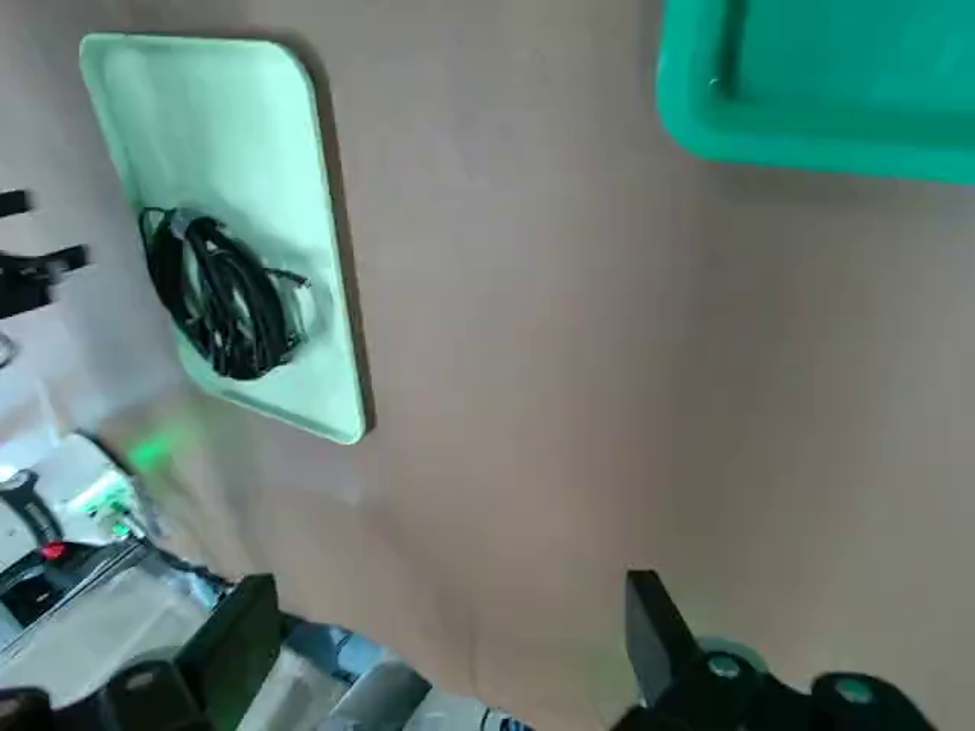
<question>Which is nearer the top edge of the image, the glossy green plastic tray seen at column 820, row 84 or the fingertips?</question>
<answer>The glossy green plastic tray seen at column 820, row 84.</answer>
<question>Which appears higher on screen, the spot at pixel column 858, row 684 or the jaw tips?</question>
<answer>The jaw tips.</answer>
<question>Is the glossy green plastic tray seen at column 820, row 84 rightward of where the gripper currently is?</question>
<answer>yep</answer>
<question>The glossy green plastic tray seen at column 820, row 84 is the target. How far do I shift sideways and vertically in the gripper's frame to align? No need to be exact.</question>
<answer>Right: 17 cm, then up: 18 cm.</answer>
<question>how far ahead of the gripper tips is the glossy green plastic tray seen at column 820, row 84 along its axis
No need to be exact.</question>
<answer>About 16 cm.</answer>
